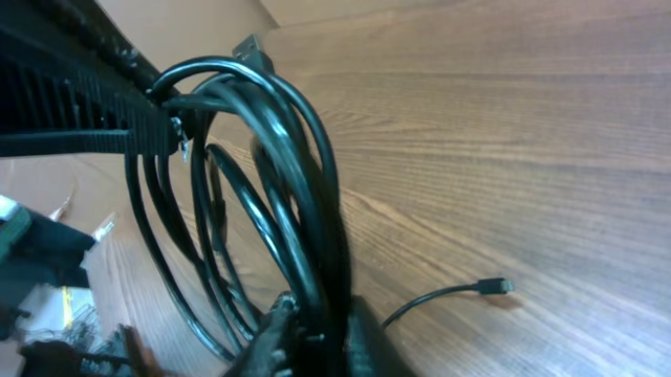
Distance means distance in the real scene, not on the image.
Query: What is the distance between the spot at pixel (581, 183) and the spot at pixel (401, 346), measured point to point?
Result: That's roughly 21.6 centimetres.
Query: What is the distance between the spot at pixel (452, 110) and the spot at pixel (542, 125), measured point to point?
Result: That's roughly 10.8 centimetres.
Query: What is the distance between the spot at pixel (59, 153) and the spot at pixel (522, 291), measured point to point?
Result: That's roughly 31.5 centimetres.
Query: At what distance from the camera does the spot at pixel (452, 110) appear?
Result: The camera is 42.8 centimetres from the spot at pixel (452, 110).
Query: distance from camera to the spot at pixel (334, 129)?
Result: It's about 54.9 centimetres away.
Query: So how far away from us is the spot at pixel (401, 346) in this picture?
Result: That's 30.8 centimetres.
